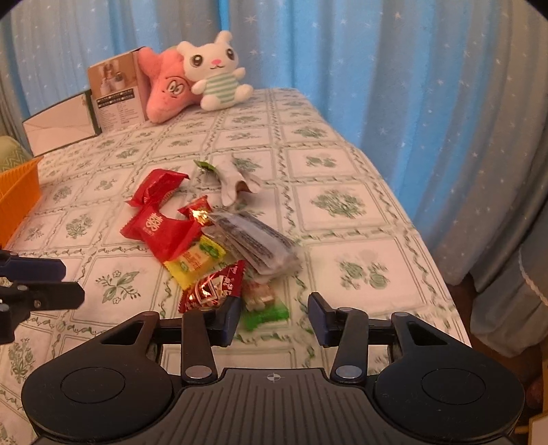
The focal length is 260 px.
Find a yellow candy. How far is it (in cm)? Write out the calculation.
Location: (195, 260)
Opposite edges: (173, 277), (217, 243)
Size in pixels = √((217 − 173)² + (277 − 243)²) = 56 px
Real size ≈ 4.5 cm
Depth = focal length × real size / size in pixels = 260 × 4.5 / 56 = 20.9 cm
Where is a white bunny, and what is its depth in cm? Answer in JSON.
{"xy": [216, 74], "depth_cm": 44.4}
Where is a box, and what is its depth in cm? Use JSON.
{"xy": [118, 92], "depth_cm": 45.1}
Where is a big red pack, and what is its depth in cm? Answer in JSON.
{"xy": [161, 234], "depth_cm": 20.2}
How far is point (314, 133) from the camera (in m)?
0.371
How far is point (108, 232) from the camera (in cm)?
23.8
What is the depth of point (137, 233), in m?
0.210
